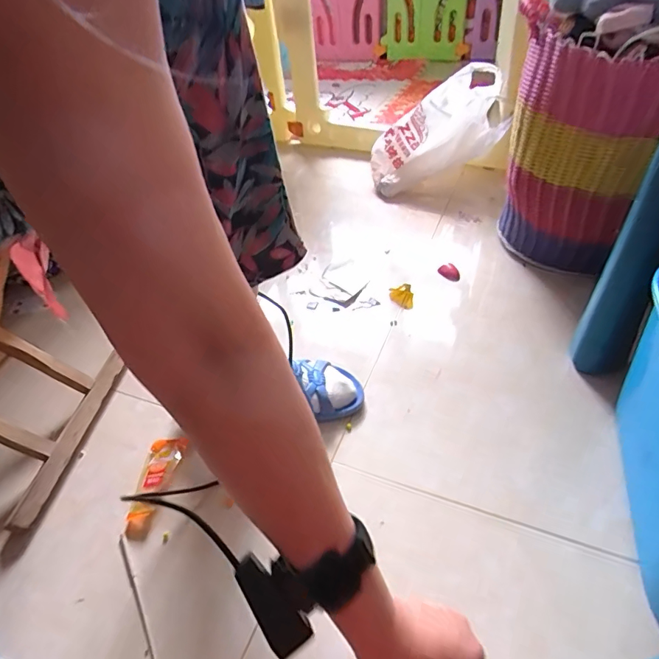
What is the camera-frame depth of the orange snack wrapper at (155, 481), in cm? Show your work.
Edges: (173, 437), (127, 539)
Actual size parallel to the image plane ≈ 14.0 cm
Size in pixels = √((173 − 127)² + (539 − 437)²) = 112 px
Focal length ≈ 440 px
Depth = focal length × actual size ÷ size in pixels = 440 × 14.0 ÷ 112 = 55.0 cm
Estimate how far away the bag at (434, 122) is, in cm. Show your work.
Edges: (373, 184), (502, 83)
Actual size parallel to the image plane ≈ 38.3 cm
Size in pixels = √((502 − 373)² + (184 − 83)²) = 164 px
Depth = focal length × actual size ÷ size in pixels = 440 × 38.3 ÷ 164 = 102.8 cm
